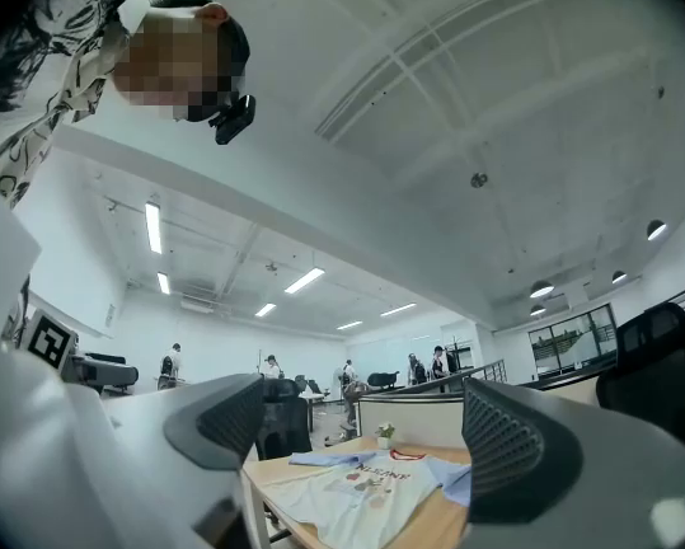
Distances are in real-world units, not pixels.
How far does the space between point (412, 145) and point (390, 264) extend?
158.7 centimetres

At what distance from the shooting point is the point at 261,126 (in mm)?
1368

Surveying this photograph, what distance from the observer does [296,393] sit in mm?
1392

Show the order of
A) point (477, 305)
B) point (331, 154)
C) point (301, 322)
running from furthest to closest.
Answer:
point (301, 322) > point (477, 305) > point (331, 154)

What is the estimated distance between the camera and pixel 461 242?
352.2cm

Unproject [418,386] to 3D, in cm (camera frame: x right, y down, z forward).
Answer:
(73.9, 110.7, 161.8)

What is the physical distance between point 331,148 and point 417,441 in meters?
2.651

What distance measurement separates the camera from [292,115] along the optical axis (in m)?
1.660

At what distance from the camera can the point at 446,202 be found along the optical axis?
2776mm

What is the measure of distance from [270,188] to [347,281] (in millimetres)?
3992

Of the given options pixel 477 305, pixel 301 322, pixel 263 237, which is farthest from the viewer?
pixel 301 322

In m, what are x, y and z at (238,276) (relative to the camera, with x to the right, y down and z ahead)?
(-2.724, 0.028, 4.746)

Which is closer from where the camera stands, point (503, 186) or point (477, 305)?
point (503, 186)

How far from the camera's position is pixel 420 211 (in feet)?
9.747

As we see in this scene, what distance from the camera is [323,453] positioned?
2.519ft

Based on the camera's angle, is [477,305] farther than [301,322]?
No

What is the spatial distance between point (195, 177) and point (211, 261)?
358.6cm

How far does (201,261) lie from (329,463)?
4578 mm

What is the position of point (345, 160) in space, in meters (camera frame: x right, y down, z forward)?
(0.013, -1.311, 2.052)

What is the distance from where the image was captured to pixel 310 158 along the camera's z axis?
1.662 m

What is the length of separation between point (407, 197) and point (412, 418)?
2824 mm

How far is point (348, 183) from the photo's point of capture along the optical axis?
1934 millimetres

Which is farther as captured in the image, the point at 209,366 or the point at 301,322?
the point at 301,322
